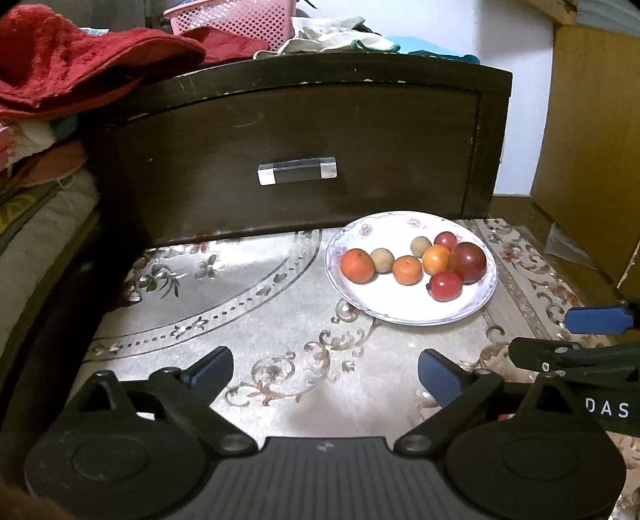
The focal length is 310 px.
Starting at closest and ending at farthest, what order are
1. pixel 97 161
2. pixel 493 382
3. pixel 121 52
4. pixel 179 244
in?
pixel 493 382
pixel 121 52
pixel 97 161
pixel 179 244

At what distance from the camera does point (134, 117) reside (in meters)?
0.29

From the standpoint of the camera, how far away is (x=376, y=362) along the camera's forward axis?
0.25m

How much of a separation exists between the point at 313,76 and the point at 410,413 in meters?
0.33

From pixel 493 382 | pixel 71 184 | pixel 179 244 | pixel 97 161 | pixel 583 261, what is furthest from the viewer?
pixel 583 261

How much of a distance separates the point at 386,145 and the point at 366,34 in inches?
6.84

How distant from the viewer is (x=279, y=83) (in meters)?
0.28

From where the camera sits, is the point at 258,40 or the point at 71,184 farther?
the point at 258,40

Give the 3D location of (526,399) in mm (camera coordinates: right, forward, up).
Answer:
(59, 66, -38)

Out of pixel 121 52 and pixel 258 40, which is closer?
pixel 121 52

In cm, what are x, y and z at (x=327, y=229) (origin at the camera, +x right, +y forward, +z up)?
(0.9, 39.8, 4.0)

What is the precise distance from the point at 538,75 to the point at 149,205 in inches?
38.76

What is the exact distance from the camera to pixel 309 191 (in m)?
0.37

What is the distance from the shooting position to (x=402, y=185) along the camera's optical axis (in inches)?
14.73

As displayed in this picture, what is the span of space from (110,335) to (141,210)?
6.84 inches

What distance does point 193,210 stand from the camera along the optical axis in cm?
37.4

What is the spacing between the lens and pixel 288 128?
32.1cm

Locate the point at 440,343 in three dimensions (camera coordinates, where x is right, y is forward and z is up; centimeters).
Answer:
(11.0, 25.6, -7.5)

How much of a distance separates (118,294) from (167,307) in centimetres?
9.4

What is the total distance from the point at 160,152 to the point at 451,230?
364 mm

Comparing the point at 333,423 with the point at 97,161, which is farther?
the point at 97,161

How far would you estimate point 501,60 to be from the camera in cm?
57.5

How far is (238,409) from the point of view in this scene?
22.1cm
